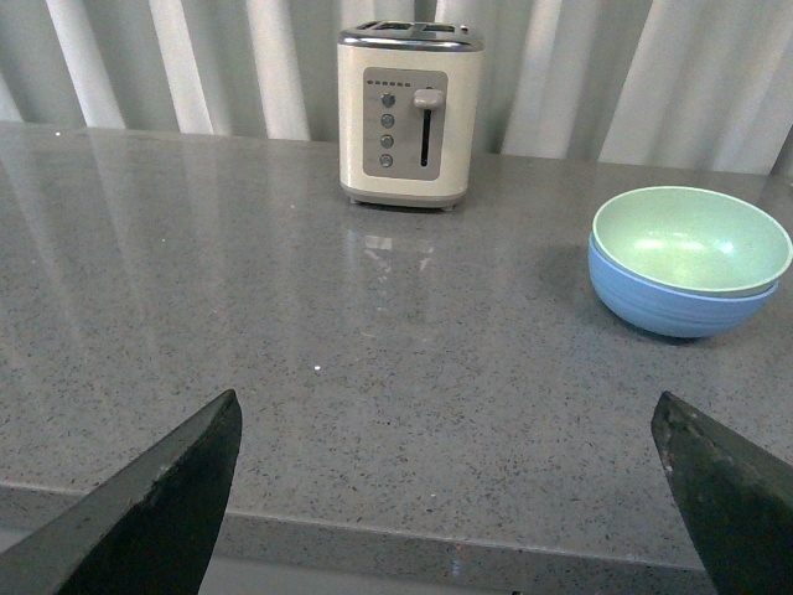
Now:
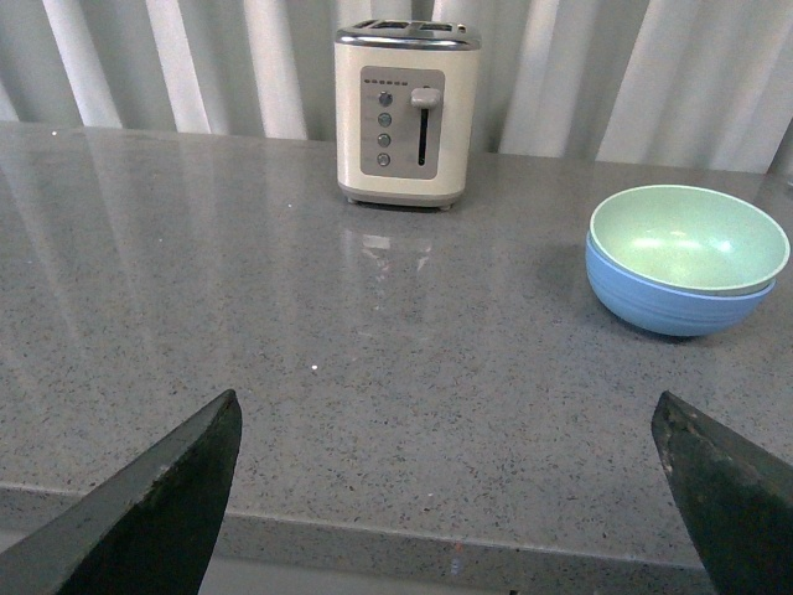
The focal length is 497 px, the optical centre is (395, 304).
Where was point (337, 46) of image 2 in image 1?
[340, 47]
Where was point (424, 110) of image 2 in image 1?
[427, 111]
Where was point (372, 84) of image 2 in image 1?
[375, 86]
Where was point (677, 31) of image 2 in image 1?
[679, 32]
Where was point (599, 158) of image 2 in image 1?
[601, 159]
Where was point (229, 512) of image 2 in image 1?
[232, 512]
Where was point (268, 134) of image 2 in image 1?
[270, 135]
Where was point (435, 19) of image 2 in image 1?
[438, 20]
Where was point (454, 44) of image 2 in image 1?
[456, 45]
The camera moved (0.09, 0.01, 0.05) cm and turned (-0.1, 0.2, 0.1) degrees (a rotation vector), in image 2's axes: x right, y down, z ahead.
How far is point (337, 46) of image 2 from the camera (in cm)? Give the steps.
Same point in image 1: (340, 47)
Lens distortion: small
Corrected for the turn = (340, 47) rotated by (0.1, -0.2, -0.1) degrees = (338, 46)
Shift in x = 338 − 337 = 1 px, too small to triangulate
Depth by eye ≈ 48.9 cm
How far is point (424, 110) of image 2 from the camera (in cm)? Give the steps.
Same point in image 1: (427, 111)
Lens distortion: small
Corrected for the turn = (427, 111) rotated by (0.1, -0.2, -0.1) degrees = (425, 110)
Shift in x = 425 − 424 = 1 px, too small to triangulate
Depth by eye ≈ 49.8 cm
